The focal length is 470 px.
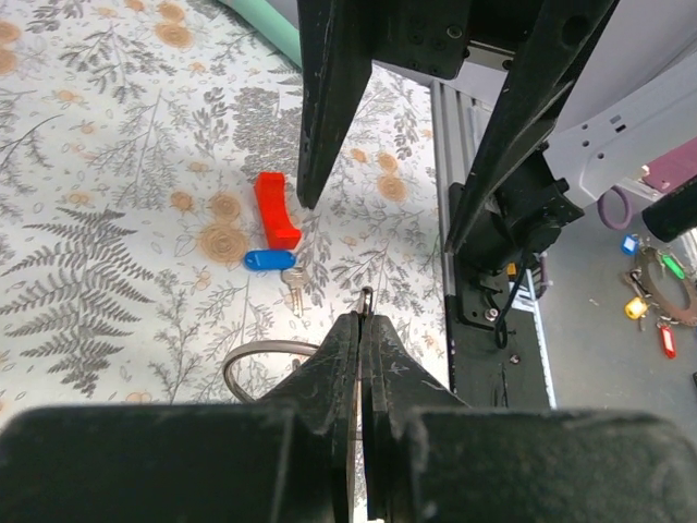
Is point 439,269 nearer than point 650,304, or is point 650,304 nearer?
point 439,269

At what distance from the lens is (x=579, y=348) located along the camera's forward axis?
1.796 feet

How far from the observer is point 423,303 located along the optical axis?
1.606 ft

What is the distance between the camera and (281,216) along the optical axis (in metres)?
0.46

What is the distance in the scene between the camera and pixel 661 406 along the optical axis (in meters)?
0.55

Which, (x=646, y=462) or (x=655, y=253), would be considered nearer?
(x=646, y=462)

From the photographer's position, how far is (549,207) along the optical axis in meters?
0.43

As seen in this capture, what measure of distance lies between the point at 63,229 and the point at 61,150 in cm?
8.1

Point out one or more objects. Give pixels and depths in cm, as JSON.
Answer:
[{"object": "red tag", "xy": [276, 210], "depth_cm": 45.9}, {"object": "blue-capped key", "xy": [269, 259], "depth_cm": 43.7}]

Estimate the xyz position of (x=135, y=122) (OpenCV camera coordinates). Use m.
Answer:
(-0.205, -0.134, 0.463)

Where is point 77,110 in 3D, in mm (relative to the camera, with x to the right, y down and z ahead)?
(-249, -139, 445)

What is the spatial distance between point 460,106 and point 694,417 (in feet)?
1.76

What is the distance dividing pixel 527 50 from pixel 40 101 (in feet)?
1.48

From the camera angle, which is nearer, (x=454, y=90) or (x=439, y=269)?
(x=439, y=269)

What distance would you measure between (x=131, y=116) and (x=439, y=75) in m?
0.37

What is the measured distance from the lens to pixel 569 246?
0.64 meters

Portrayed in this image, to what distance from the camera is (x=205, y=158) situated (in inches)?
18.67

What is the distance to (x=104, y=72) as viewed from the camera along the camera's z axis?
18.87 inches
